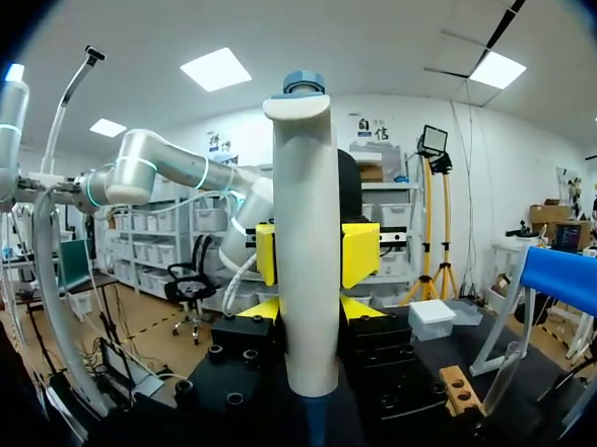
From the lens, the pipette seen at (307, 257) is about 8 centimeters away.
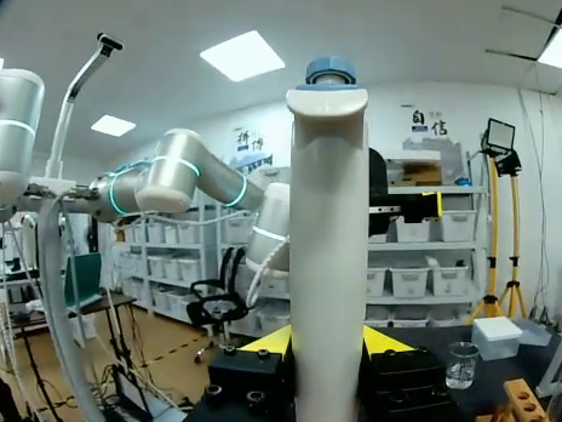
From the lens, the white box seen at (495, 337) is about 36 centimeters away.
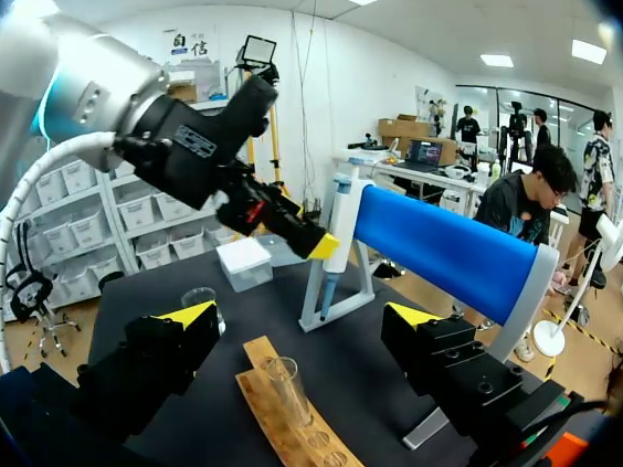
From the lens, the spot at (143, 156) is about 12 centimeters away.
